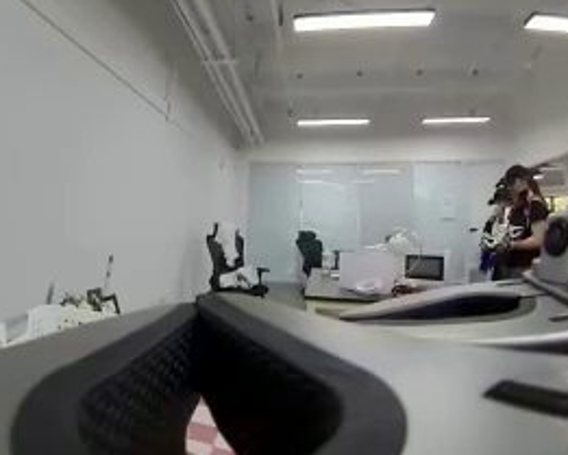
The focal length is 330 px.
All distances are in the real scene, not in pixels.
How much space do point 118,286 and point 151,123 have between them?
1.34m

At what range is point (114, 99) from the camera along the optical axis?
6.096ft

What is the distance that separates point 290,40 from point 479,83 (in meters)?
3.30

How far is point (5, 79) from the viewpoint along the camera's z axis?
953 mm

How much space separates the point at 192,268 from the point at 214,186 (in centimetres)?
132.4

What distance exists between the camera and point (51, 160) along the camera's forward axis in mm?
1351

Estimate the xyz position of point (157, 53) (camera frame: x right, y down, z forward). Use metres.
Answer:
(-1.060, -1.510, 2.434)

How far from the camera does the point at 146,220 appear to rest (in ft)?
8.51

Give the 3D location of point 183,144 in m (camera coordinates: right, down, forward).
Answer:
(-1.044, -0.864, 3.304)

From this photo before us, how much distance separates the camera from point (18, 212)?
3.884 feet

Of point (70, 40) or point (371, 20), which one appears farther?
point (371, 20)

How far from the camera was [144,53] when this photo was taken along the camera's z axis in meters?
2.19

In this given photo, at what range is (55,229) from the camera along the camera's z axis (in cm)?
146.8

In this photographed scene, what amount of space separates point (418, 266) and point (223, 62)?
90.81 inches

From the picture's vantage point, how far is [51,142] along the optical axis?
1327 millimetres

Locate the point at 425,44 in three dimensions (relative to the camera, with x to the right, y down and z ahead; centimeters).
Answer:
(206.1, -234.2, 406.8)

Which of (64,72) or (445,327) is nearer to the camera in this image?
(445,327)

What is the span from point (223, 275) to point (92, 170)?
204.7 centimetres

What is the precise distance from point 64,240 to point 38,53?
1.02m

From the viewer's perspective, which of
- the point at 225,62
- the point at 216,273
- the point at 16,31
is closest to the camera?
the point at 16,31

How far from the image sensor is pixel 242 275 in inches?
143.78

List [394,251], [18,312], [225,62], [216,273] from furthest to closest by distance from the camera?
1. [216,273]
2. [225,62]
3. [394,251]
4. [18,312]
